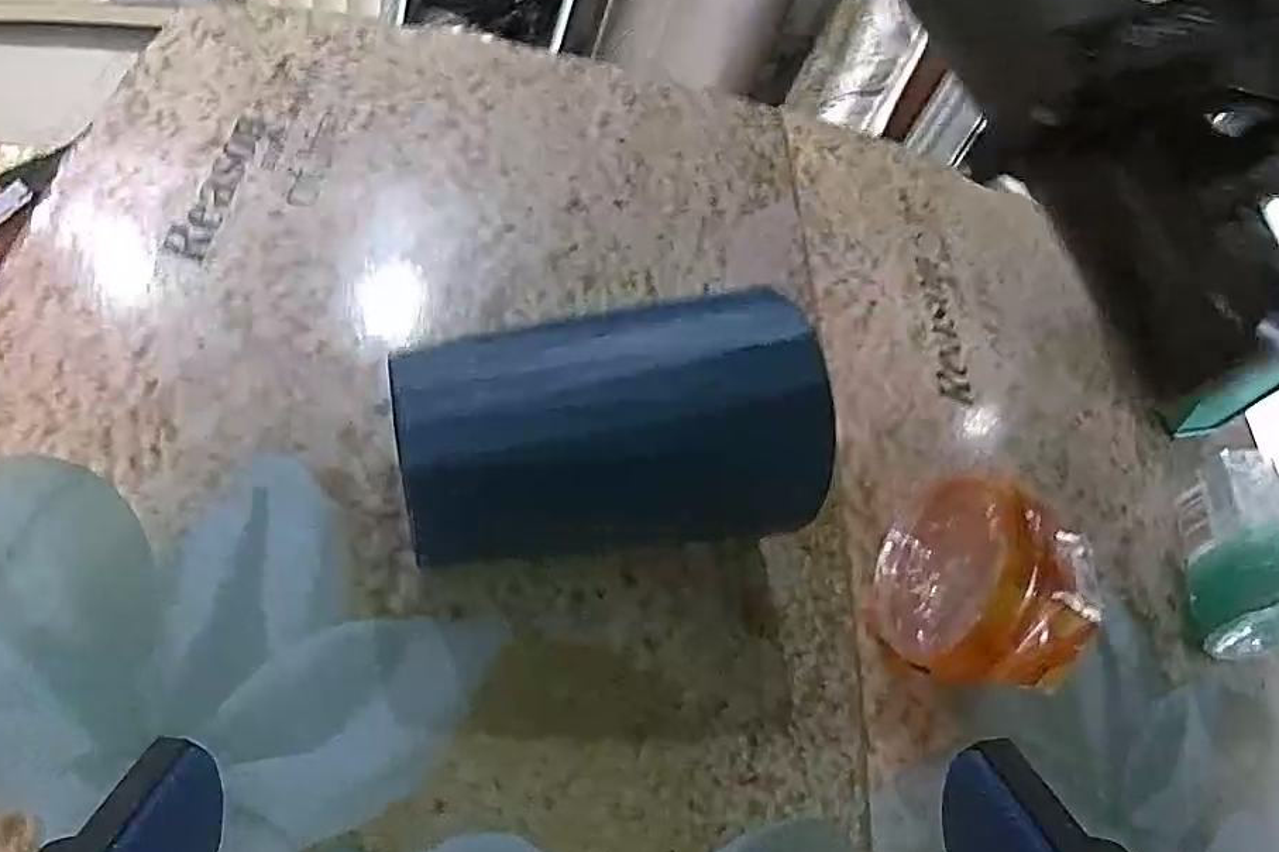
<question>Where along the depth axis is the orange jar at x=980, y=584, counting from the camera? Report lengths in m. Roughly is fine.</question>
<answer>0.24 metres</answer>
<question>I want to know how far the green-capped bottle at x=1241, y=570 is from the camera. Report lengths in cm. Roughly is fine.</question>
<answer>30 centimetres</answer>
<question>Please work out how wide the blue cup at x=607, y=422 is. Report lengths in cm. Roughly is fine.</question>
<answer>7 centimetres</answer>
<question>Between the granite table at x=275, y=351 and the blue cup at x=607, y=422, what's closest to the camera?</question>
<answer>the blue cup</answer>
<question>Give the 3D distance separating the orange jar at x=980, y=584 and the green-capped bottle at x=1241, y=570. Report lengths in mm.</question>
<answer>175 millimetres</answer>
